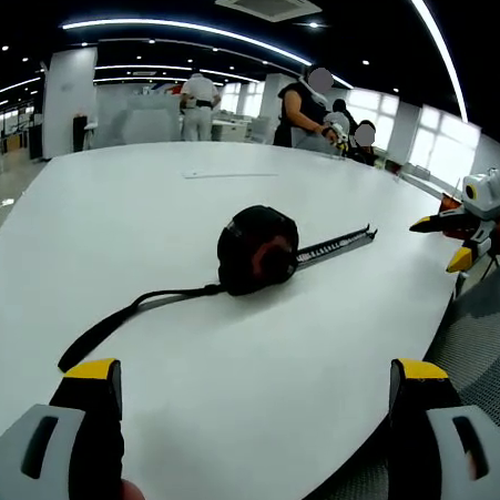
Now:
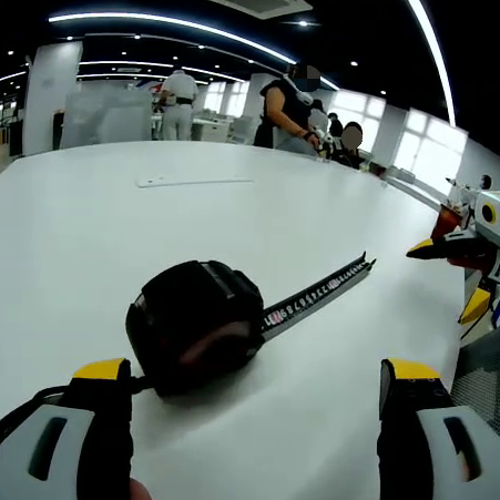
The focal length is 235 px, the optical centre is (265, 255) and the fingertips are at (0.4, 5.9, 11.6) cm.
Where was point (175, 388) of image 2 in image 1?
[242, 289]
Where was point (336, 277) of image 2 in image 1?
[345, 239]
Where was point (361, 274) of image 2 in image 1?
[366, 240]
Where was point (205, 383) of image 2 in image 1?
[260, 288]
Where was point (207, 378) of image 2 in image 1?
[261, 284]
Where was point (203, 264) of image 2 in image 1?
[265, 207]
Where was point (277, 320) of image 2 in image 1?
[305, 259]
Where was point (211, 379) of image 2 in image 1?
[263, 286]
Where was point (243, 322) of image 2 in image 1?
[287, 240]
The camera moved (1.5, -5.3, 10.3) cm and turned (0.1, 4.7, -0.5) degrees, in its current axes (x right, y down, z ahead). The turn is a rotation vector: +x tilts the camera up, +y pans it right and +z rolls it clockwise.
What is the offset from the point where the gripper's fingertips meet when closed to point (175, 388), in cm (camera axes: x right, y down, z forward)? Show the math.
Match in image 1: (242, 289)
Lens distortion: too large to triangulate
Depth by eye ≈ 12.4 cm
Right of the camera ≈ -5.7 cm
Down from the camera ≈ 8.5 cm
Offset = (right, down, depth) - fingertips = (-5.7, 8.5, 12.4) - (0.4, 5.9, 11.6) = (-6.1, 2.6, 0.8) cm
Between the fingers? no
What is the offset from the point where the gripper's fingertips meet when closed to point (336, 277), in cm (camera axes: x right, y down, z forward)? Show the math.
Match in image 1: (345, 239)
Lens distortion: small
With the camera's turn undone = (345, 239) rotated by (-0.1, -4.7, 0.5) degrees = (324, 240)
Parallax in y = 240 - 277 = -37 px
Pixels from centre = 240 - 255 = -15 px
Depth = (focal length * move down - pixels from centre * move ahead) / parallax = (235 * (-5.3) - (-15) * 10.3) / (-37) = (-1245.5 - (-154.5)) / (-37) = -1091 / (-37) = 29.5 cm
Right of the camera ≈ 9.1 cm
Down from the camera ≈ 3.0 cm
Offset = (right, down, depth) - fingertips = (9.1, 3.0, 29.5) - (0.4, 5.9, 11.6) = (8.7, -2.9, 17.9) cm
Between the fingers? no
